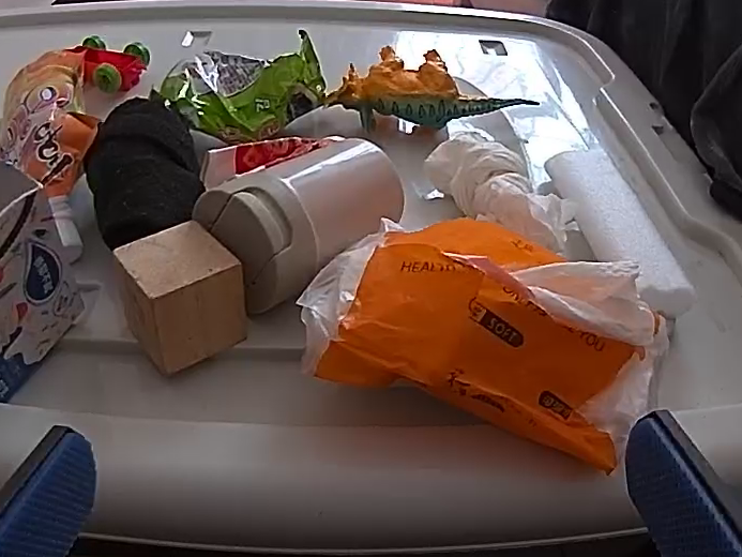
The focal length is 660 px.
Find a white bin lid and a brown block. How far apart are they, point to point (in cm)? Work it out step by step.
White bin lid: at (232, 452), depth ≈ 19.8 cm
Brown block: at (179, 279), depth ≈ 21.2 cm
Difference across the image ≈ 5.8 cm
Depth difference = 21.2 - 19.8 = 1.4 cm
Straight-line distance = sqrt(difference across the image^2 + depth difference^2) = sqrt(5.8^2 + 1.4^2) = 6.0 cm
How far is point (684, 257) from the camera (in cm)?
30.3
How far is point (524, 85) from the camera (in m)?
0.44
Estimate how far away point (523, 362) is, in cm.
18.7
